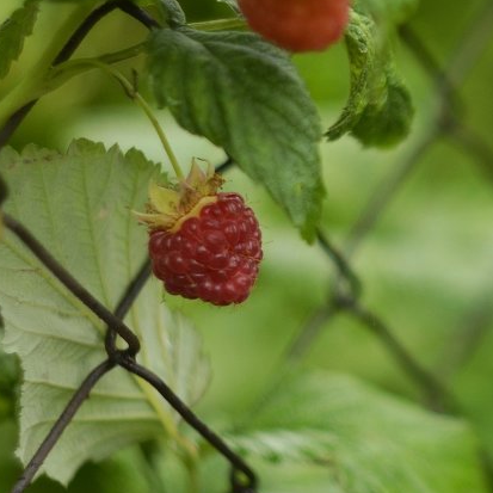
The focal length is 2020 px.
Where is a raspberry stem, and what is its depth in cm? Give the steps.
Pixel: (141, 105)
Edges: (99, 60), (184, 176)
Apparent size = √((184 − 99)² + (176 − 60)²) = 144 px
True size ≈ 2.1 cm
Distance from the camera = focal length × true size ÷ apparent size = 2020 × 2.1 ÷ 144 = 29.5 cm
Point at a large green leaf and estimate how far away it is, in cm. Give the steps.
Pixel: (65, 325)
Edges: (67, 149), (105, 456)
Apparent size = √((105 − 67)² + (456 − 149)²) = 309 px
True size ≈ 4.9 cm
Distance from the camera = focal length × true size ÷ apparent size = 2020 × 4.9 ÷ 309 = 32.0 cm
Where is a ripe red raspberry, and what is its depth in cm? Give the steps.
Pixel: (202, 240)
Edges: (167, 188), (235, 302)
Apparent size = √((235 − 167)² + (302 − 188)²) = 133 px
True size ≈ 2.0 cm
Distance from the camera = focal length × true size ÷ apparent size = 2020 × 2.0 ÷ 133 = 30.4 cm
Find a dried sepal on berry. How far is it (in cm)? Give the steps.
Pixel: (180, 198)
Edges: (143, 223), (216, 173)
Apparent size = √((216 − 143)² + (223 − 173)²) = 88 px
True size ≈ 1.4 cm
Distance from the camera = focal length × true size ÷ apparent size = 2020 × 1.4 ÷ 88 = 32.1 cm
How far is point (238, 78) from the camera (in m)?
0.300
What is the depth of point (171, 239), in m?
0.305
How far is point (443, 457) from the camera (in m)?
0.372
